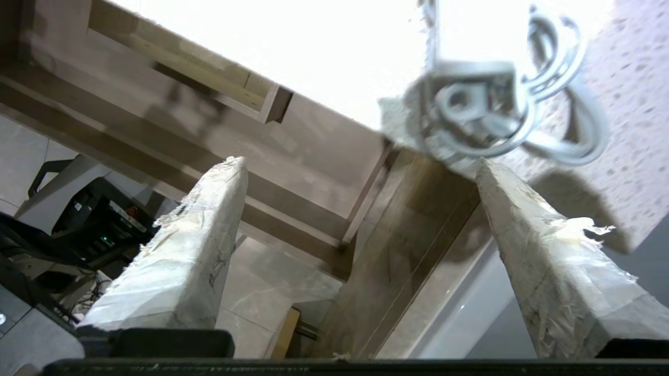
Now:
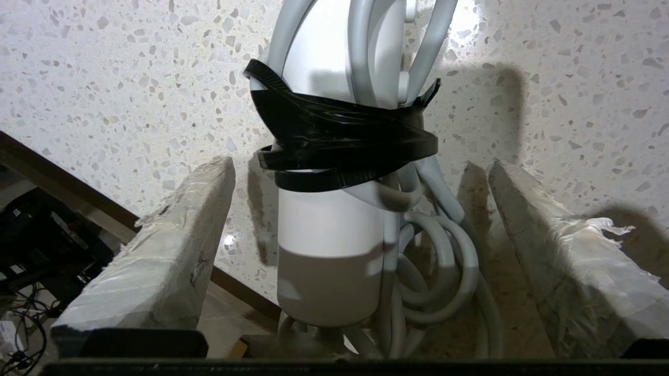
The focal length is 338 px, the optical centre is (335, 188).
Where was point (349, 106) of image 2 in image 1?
out of view
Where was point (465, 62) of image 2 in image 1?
out of view
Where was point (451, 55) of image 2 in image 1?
out of view
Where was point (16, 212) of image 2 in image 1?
[78, 206]
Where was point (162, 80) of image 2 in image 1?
out of view
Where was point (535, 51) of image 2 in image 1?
out of view
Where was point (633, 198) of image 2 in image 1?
out of view
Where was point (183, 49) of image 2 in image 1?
out of view
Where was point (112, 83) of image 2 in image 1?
out of view
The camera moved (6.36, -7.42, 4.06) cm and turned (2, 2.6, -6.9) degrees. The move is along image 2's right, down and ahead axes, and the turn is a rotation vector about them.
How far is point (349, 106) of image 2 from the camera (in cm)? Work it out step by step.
Match in image 1: out of view, so can't triangulate
Depth: about 8.9 cm
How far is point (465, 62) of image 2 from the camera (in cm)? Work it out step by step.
Match in image 1: out of view, so can't triangulate
Depth: about 13.1 cm
